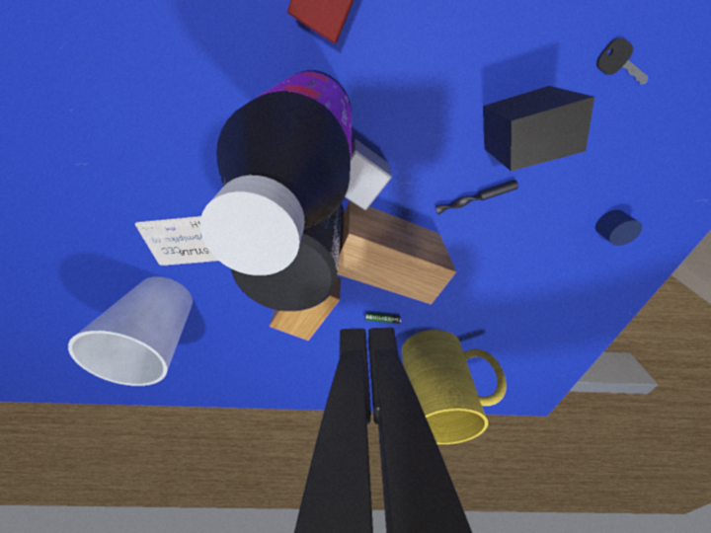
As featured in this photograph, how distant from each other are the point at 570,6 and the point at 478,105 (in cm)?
7.8

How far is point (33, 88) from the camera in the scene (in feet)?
0.775

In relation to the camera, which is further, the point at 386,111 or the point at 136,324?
the point at 136,324

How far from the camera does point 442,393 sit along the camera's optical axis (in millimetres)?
335

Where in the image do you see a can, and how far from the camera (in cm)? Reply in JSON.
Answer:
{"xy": [301, 273], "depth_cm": 20.8}

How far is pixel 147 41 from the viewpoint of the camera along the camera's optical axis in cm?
21.9

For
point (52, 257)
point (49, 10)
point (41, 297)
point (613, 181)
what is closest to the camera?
point (49, 10)

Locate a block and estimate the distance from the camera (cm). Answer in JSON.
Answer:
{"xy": [366, 175], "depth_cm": 24.2}

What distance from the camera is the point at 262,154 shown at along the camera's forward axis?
107mm

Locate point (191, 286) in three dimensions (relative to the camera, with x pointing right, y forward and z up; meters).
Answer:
(-0.194, 0.359, -0.024)

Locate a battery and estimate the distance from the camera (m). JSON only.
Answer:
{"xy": [382, 318], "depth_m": 0.379}

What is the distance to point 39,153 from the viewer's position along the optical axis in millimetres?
266

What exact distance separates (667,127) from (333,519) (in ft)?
1.216

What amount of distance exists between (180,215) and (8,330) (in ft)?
1.087

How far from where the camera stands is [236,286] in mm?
359

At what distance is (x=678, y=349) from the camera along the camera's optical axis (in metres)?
1.871

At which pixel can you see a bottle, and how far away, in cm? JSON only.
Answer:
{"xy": [288, 155], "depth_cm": 11.0}

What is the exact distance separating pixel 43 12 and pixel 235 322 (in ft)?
1.036

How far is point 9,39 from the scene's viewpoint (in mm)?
218

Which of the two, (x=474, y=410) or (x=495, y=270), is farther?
(x=495, y=270)

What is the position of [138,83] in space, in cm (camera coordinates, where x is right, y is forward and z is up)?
(-16.8, 23.5, 14.2)
